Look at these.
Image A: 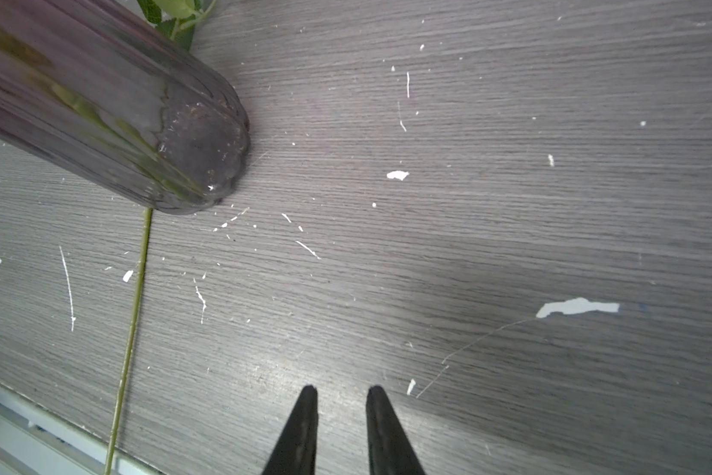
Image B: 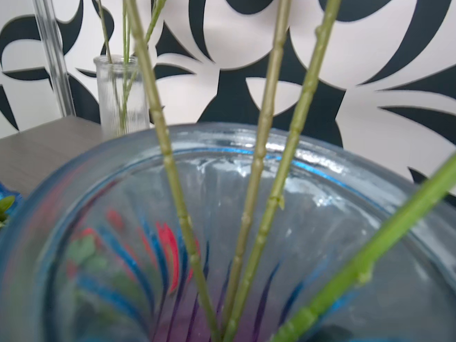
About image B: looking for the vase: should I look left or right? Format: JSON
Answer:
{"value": "left"}
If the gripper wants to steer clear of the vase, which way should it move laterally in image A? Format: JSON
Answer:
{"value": "right"}
